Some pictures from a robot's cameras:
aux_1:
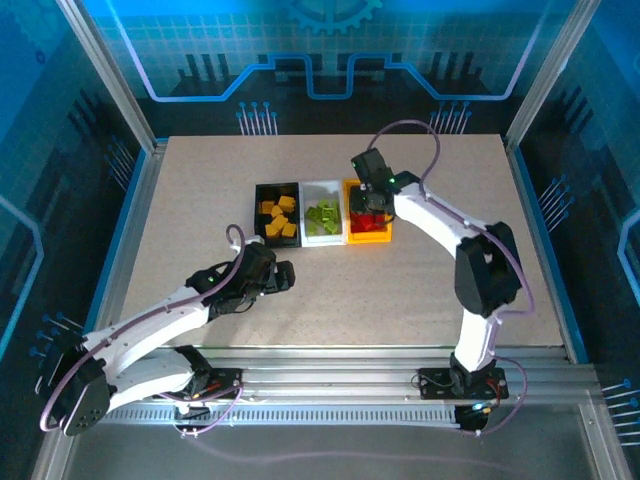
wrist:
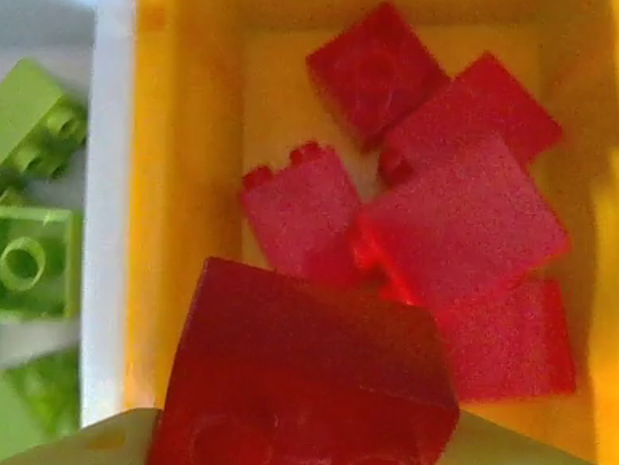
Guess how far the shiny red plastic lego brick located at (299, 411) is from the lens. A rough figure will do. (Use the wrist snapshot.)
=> 0.07 metres
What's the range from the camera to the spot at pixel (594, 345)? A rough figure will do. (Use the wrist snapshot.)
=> 0.16 metres
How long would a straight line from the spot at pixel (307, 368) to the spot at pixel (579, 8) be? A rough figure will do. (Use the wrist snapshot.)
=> 0.14 metres
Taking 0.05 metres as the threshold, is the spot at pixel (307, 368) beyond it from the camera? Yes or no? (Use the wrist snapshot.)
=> yes
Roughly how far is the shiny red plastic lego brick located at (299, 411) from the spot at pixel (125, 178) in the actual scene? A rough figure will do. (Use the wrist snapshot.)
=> 0.09 metres
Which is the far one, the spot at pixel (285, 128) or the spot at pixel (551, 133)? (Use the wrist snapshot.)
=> the spot at pixel (285, 128)
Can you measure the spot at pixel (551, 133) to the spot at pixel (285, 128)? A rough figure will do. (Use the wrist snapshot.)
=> 0.08 metres
